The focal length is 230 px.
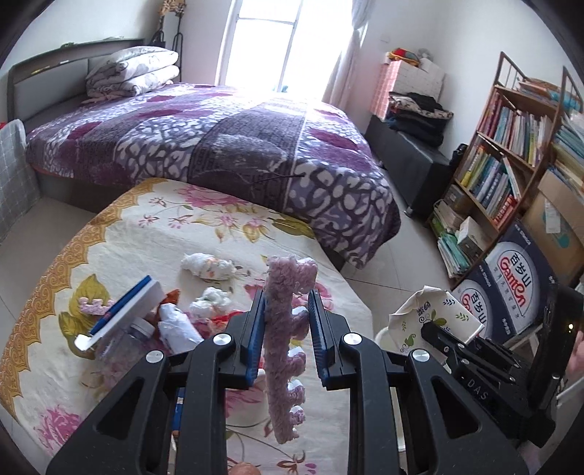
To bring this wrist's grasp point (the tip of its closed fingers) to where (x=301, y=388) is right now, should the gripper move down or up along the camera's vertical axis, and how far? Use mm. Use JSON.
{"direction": "down", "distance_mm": 63}

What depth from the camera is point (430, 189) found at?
3.463ft

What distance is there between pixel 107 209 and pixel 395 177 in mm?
1607

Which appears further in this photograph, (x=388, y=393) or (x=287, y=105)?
(x=287, y=105)

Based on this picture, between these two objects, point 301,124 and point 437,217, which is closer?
point 301,124

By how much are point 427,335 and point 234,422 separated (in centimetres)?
24.1

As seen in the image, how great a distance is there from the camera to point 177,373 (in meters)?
0.062

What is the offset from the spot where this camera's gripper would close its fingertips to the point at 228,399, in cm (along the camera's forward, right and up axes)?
(9.5, -7.4, -16.3)

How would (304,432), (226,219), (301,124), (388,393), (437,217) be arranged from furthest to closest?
(437,217)
(301,124)
(226,219)
(304,432)
(388,393)

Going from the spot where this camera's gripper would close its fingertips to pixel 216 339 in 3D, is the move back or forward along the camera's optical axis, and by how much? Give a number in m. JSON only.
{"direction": "back", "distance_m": 0.055}

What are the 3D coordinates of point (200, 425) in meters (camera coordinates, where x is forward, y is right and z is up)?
(0.040, -0.022, -0.046)

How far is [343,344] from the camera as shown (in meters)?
0.074

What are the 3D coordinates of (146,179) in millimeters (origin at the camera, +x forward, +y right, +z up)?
(516, -390, 173)

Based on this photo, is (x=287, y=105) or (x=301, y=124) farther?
(x=287, y=105)

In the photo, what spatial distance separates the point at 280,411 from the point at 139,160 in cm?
67.6

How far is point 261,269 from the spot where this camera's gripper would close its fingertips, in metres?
0.256

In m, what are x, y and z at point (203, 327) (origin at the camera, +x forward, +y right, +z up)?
(0.291, -0.121, -0.121)

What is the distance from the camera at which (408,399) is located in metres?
0.054

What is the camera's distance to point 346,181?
0.537 m

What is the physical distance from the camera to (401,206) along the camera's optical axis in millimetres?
1307

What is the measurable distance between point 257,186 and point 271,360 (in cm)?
47.4

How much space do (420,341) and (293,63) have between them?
2.657 metres

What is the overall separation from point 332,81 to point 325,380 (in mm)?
2492

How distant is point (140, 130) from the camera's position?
541 mm

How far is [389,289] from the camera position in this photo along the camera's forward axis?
782 mm

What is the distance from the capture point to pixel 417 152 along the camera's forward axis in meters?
1.119

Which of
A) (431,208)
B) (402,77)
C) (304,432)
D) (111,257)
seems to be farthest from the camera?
(402,77)
